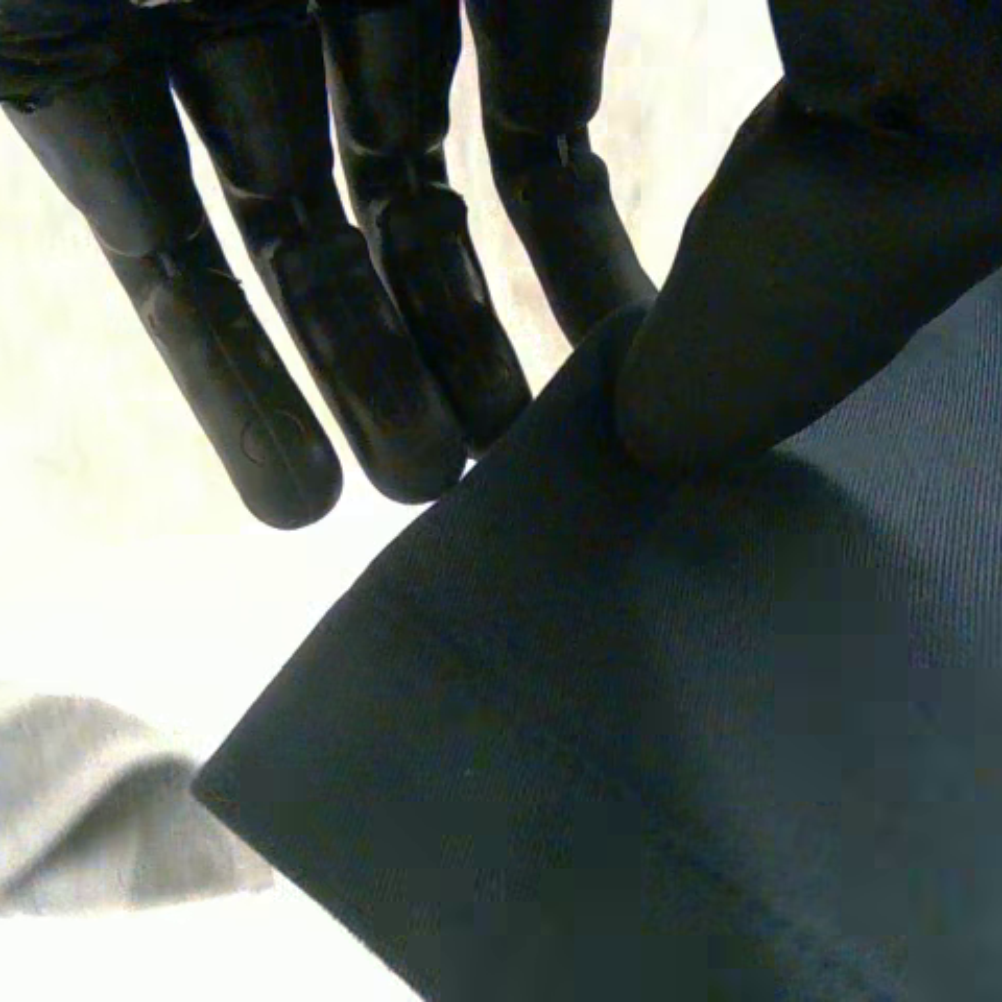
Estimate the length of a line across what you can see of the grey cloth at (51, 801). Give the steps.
True size: about 9.1 cm
Opposite edges: (45, 694), (58, 912)
Size in the image = sqrt((58 - 45)^2 + (912 - 694)^2) = 218 px
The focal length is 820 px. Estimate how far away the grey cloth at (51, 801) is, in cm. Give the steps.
Depth = focal length * true size / size in the image = 820 * 9.1 / 218 = 34.2 cm
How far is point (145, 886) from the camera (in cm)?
33.7
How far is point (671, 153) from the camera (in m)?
0.680
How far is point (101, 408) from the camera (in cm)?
62.7
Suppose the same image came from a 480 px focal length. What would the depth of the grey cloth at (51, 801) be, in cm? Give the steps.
Depth = focal length * true size / size in the image = 480 * 9.1 / 218 = 20.0 cm
